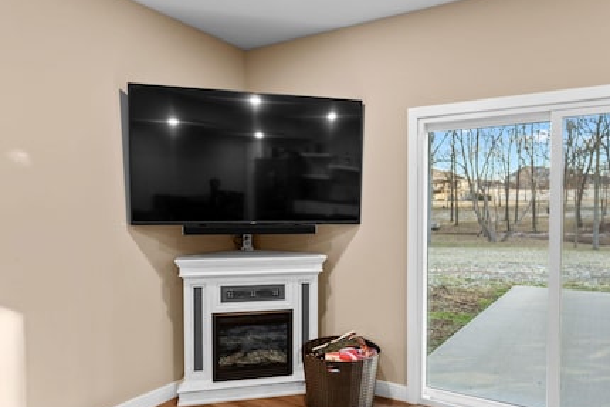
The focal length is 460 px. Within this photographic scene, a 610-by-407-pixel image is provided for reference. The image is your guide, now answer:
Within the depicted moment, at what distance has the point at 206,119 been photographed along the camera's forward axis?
10.4 ft

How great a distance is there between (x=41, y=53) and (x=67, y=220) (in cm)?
90

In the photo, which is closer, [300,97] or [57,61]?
[57,61]

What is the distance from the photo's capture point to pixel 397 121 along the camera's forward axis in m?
3.18

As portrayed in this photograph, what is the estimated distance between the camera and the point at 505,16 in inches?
109

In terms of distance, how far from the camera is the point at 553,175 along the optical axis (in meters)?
2.62

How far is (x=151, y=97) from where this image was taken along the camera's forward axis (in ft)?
9.90

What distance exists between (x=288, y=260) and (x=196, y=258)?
2.02 ft

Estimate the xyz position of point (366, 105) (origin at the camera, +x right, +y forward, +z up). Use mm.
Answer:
(444, 3304, 688)

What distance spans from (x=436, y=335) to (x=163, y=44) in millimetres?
2730

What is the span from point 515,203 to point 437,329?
1.01 m

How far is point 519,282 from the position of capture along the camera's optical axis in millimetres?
2825

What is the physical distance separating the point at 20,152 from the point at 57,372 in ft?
3.96

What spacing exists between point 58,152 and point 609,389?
3.36 metres

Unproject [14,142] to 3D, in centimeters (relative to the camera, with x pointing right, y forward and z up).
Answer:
(-147, 251, 30)

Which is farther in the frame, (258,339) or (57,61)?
(258,339)

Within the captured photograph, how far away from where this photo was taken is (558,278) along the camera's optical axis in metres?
2.60

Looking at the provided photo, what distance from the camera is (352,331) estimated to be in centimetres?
333

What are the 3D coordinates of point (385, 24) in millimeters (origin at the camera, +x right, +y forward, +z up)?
(556, 3217, 1219)

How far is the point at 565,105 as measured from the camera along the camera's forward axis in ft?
8.37
